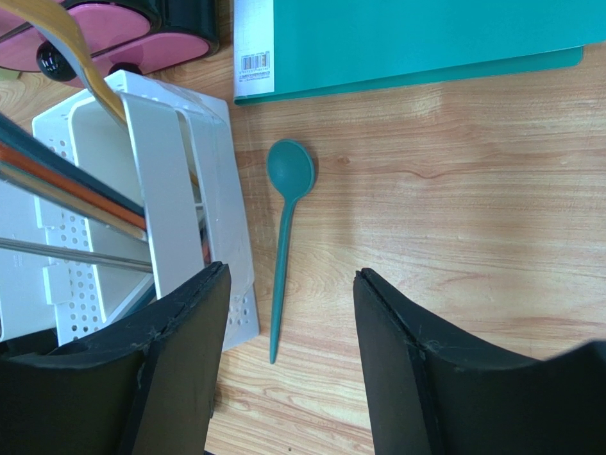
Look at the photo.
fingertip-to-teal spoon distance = 16.7 cm.
